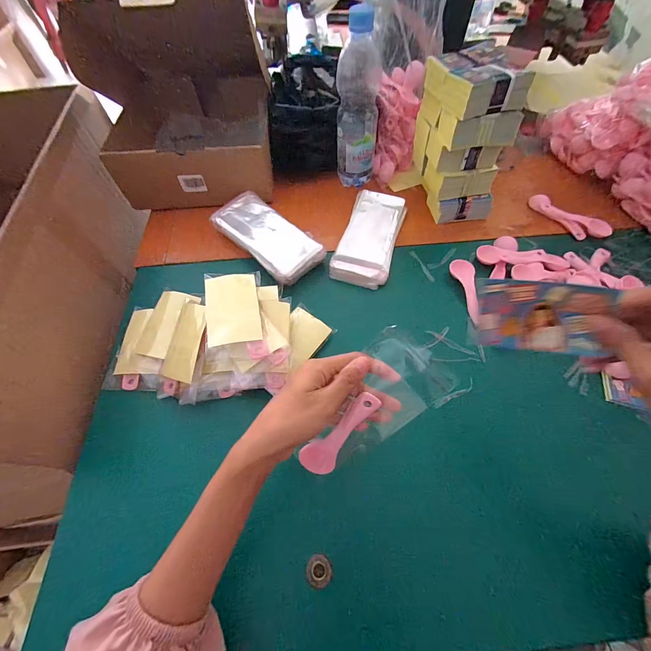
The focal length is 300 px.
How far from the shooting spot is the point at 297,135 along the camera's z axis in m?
0.537

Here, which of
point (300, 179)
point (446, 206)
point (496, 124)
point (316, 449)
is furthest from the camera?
point (300, 179)

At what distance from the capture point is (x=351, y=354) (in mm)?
265

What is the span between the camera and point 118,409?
368 millimetres

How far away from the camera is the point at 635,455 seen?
0.855ft

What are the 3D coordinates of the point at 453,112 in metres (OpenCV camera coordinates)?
(0.175, -0.292, 0.417)

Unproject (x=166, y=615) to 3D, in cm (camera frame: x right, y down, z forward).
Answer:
(-11.0, 20.1, 21.0)

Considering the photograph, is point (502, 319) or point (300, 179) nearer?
point (502, 319)

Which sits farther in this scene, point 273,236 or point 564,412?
point 273,236

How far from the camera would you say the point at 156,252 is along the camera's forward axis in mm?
498

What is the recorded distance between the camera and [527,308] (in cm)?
24.6

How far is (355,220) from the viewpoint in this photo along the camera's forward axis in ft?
1.675

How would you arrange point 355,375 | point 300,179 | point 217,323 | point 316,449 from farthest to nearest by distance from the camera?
1. point 300,179
2. point 217,323
3. point 316,449
4. point 355,375

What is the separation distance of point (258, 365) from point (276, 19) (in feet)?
2.284

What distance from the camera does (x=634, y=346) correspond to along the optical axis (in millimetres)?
209

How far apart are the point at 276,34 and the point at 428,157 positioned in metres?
0.429

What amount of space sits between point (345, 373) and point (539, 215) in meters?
0.509

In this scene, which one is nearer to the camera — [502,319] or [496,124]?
[502,319]

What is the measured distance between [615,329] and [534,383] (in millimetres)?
131

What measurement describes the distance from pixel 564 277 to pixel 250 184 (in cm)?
53.4

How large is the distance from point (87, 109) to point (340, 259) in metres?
0.490

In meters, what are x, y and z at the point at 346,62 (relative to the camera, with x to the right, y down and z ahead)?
(0.030, -0.367, 0.423)

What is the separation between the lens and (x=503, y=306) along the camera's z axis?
25.5 cm
